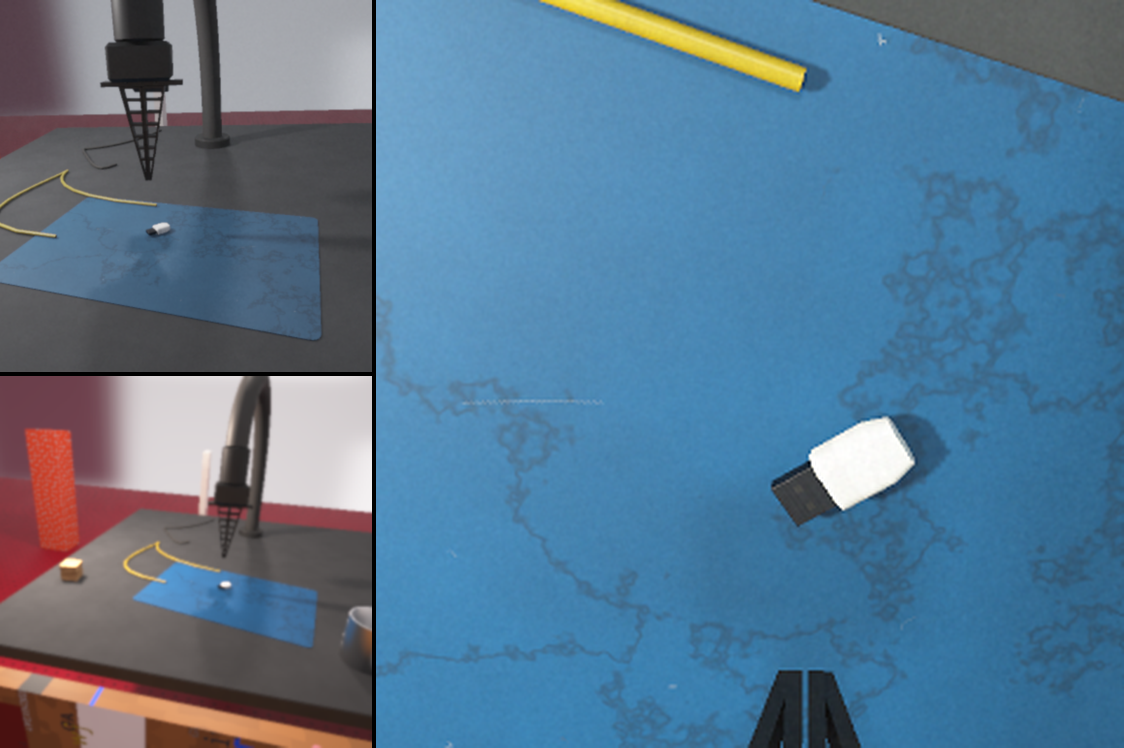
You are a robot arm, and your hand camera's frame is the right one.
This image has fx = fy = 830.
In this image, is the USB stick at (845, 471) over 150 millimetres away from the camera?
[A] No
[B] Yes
B
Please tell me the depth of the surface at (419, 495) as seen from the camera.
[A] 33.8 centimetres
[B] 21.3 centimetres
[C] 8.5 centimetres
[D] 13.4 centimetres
B
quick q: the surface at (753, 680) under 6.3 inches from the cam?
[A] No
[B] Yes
A
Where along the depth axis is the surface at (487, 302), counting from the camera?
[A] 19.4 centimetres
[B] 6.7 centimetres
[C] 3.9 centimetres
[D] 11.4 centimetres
A
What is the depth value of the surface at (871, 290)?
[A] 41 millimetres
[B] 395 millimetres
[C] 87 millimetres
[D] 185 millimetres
D
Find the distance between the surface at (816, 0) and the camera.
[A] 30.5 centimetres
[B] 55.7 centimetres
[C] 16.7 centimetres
C
